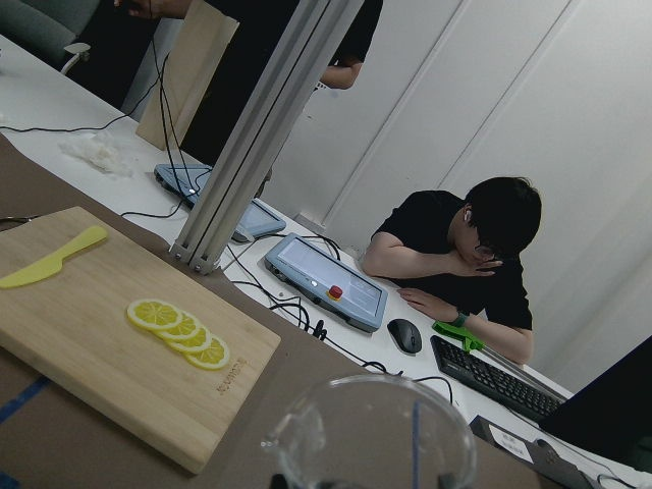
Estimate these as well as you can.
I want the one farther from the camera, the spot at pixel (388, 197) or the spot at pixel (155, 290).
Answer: The spot at pixel (388, 197).
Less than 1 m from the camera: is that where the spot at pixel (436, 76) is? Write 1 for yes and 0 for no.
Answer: 0
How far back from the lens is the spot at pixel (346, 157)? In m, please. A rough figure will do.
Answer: 2.5 m.
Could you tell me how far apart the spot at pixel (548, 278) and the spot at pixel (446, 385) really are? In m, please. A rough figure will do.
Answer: 1.8 m.
